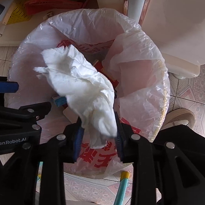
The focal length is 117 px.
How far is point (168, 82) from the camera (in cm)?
12.3
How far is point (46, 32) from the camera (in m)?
0.165
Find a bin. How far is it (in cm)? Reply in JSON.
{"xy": [161, 117], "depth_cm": 12.3}
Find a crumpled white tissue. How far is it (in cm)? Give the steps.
Location: (80, 87)
Opposite edges: (67, 103), (104, 76)
Span in pixels = √((104 - 67)² + (103 - 76)²) = 46 px
Real span ≈ 4.0 cm
Depth = focal length × real span / span in pixels = 117 × 4.0 / 46 = 10.2 cm
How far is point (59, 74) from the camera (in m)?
0.093
